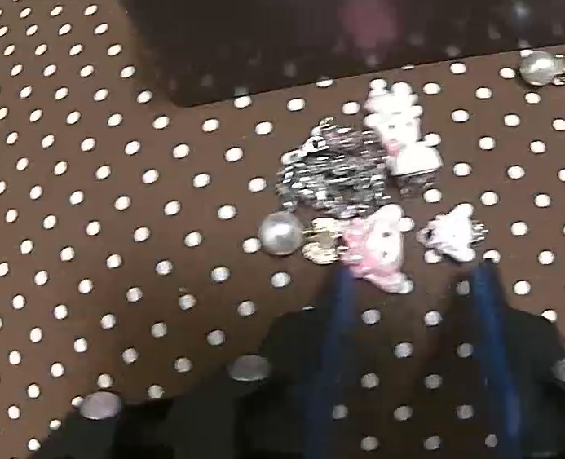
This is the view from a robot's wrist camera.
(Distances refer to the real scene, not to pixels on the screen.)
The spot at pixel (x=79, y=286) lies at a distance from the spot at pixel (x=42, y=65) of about 8.1 cm.
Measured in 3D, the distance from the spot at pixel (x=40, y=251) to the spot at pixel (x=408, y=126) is 12.0 cm.
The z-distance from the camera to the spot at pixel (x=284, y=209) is 14.2 cm.
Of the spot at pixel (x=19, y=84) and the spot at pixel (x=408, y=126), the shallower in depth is the spot at pixel (x=408, y=126).
